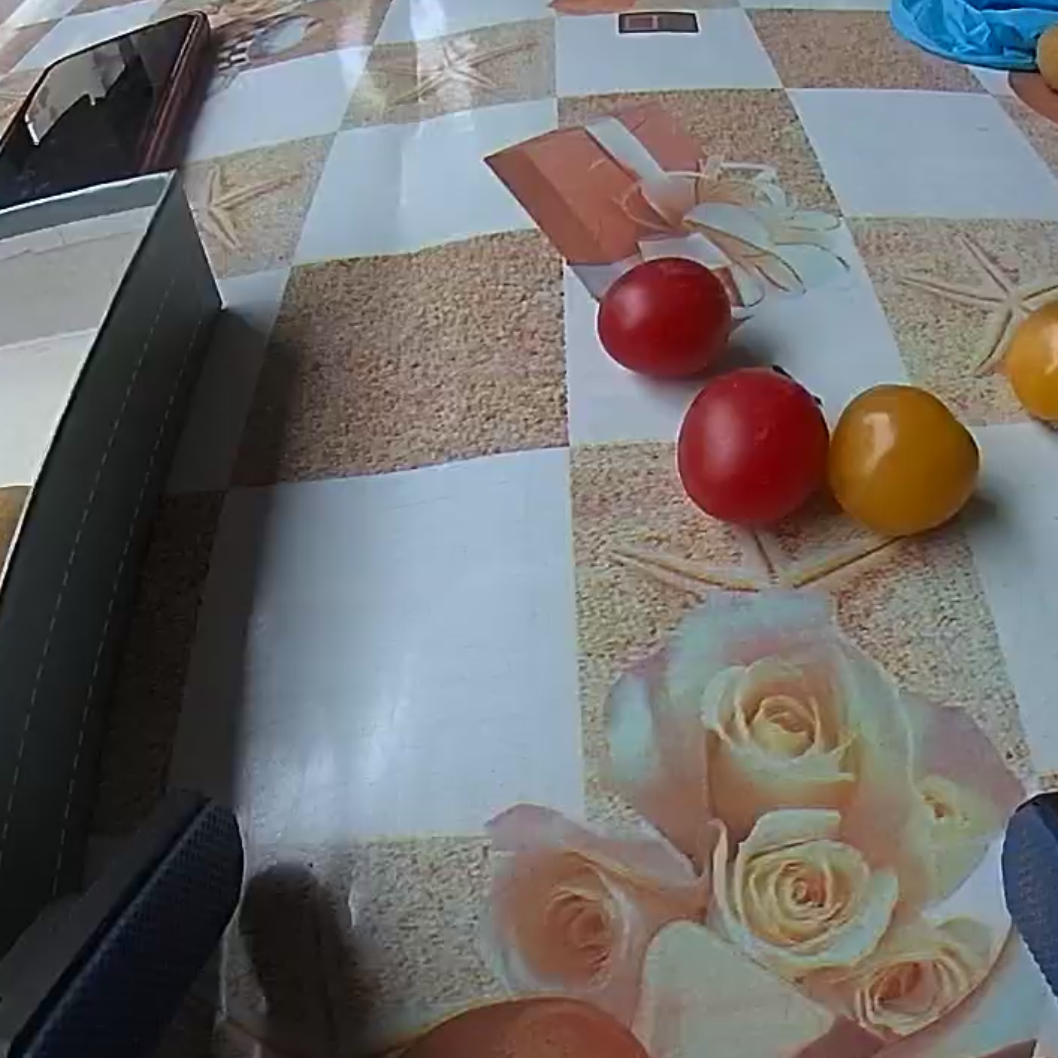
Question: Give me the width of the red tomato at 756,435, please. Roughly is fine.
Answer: 0.02 metres

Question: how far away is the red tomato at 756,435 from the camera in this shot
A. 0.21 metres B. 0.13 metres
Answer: B.

